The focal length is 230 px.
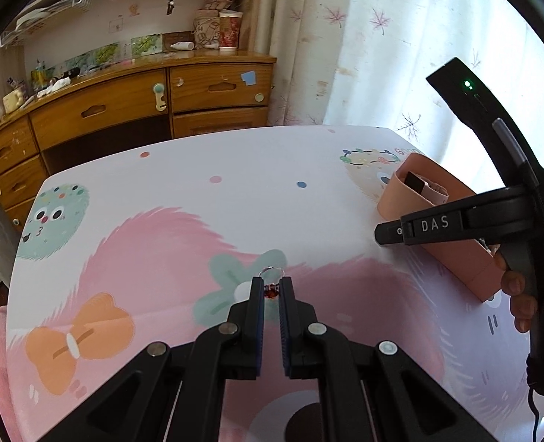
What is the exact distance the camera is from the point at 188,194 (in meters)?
0.208

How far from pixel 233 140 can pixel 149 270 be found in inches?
8.11

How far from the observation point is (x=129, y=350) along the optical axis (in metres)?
0.107

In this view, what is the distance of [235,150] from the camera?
0.273m

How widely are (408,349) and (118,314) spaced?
208mm

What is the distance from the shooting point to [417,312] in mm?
150

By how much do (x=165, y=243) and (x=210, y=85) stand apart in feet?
2.029

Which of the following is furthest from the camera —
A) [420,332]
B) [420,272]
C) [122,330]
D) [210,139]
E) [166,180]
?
[210,139]

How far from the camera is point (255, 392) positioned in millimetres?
104

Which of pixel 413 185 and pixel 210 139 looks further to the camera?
pixel 210 139

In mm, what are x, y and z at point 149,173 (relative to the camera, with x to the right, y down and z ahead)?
(-136, -54, 225)

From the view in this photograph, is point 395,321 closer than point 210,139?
Yes

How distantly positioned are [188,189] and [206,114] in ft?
1.842

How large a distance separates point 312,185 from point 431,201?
0.151 meters

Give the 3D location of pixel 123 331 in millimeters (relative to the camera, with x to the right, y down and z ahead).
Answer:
(-97, 72, 114)

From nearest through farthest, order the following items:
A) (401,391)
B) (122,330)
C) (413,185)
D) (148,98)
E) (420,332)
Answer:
(401,391) → (122,330) → (420,332) → (413,185) → (148,98)

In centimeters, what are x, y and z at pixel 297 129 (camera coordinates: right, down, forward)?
(4.1, -14.6, 34.3)

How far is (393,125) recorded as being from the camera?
443 mm

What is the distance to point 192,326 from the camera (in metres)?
0.127

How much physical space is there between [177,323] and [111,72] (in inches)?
27.34

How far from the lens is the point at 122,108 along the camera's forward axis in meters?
0.515

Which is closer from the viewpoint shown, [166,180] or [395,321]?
[395,321]

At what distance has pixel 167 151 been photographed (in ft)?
0.851
